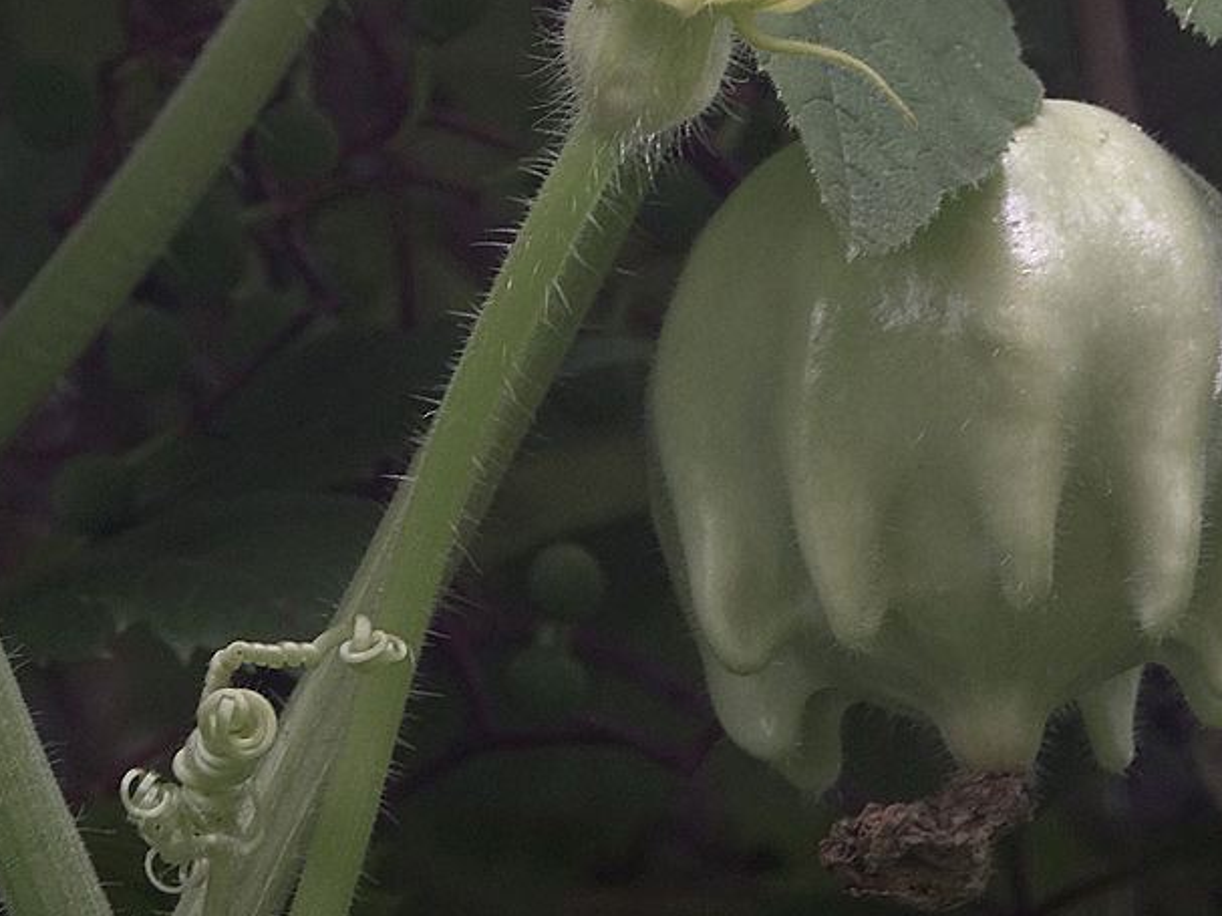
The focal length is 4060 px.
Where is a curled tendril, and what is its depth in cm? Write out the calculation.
Pixel: (228, 755)
Opposite edges: (141, 866), (361, 615)
Size in pixels = sqrt((361 - 141)^2 + (866 - 615)^2) = 334 px
Real size: about 4.0 cm
Depth = focal length * real size / size in pixels = 4060 * 4.0 / 334 = 48.6 cm
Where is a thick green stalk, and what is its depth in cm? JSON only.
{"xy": [435, 540], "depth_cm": 49.8}
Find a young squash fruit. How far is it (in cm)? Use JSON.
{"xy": [977, 453], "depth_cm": 52.3}
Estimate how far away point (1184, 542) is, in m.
0.524
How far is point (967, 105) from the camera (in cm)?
54.1
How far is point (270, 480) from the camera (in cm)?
67.4
